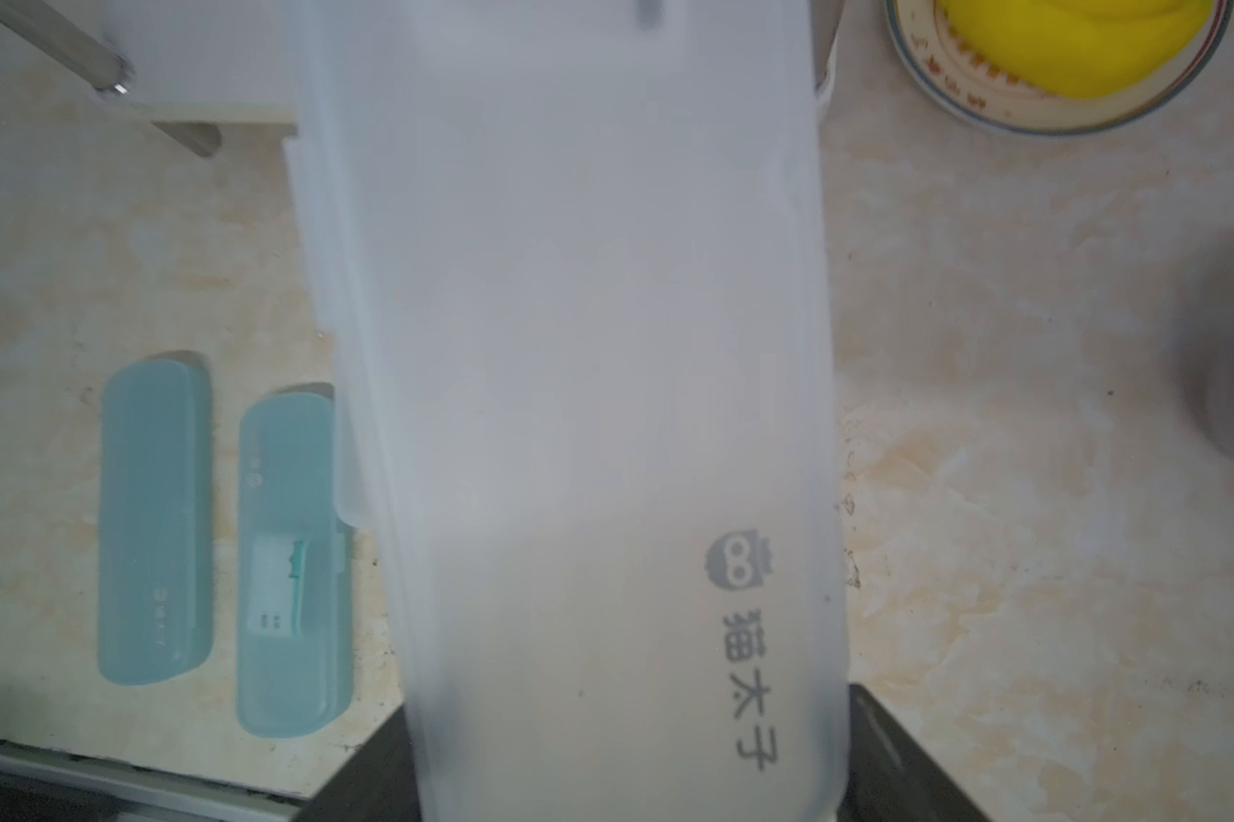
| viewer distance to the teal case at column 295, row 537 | 32.9 centimeters |
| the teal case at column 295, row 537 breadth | 7.9 centimeters |
